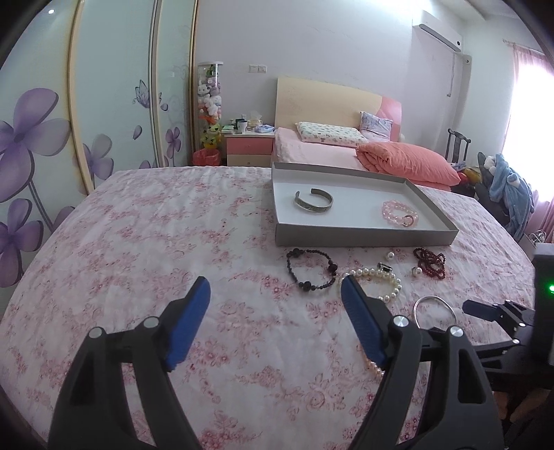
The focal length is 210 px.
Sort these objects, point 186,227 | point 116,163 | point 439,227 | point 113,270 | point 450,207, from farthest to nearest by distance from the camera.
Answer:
point 116,163, point 450,207, point 439,227, point 186,227, point 113,270

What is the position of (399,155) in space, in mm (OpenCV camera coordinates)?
(776, -442, 1124)

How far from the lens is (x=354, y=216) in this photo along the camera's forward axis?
0.337 metres

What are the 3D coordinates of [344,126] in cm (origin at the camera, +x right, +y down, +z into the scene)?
(74.3, -108.3, 204.8)

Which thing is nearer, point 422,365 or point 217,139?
point 422,365

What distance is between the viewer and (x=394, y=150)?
118.2 cm

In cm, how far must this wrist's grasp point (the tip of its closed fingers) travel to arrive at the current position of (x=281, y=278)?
10.0

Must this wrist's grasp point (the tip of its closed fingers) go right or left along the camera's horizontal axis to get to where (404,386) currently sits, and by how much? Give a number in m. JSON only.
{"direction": "right", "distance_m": 0.037}

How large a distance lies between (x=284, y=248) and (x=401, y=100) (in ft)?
8.925

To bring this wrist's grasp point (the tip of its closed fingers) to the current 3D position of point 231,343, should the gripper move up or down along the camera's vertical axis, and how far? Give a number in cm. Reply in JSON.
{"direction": "down", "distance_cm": 6.8}

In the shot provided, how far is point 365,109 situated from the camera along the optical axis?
1.943 m

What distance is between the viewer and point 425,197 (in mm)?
371

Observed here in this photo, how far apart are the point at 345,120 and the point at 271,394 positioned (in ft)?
7.863

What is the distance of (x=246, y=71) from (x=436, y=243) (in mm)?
2215

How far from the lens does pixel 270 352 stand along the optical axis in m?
0.159

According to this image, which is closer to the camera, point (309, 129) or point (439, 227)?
point (439, 227)

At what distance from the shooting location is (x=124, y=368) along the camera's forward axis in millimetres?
121

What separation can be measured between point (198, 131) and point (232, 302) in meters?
2.266

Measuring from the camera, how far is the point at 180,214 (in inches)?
12.03

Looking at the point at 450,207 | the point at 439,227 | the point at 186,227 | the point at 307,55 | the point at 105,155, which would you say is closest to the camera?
the point at 186,227

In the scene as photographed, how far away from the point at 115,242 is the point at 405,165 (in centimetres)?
139.8

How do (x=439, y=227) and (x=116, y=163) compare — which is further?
(x=116, y=163)

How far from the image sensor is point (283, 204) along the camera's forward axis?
0.344 meters

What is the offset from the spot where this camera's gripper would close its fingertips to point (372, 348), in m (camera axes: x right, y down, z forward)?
(0.037, 0.012, -0.064)

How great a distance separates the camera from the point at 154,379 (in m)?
0.043

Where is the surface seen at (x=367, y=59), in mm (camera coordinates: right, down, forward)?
(1008, -1836, 1636)

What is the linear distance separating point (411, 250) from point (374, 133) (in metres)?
2.136
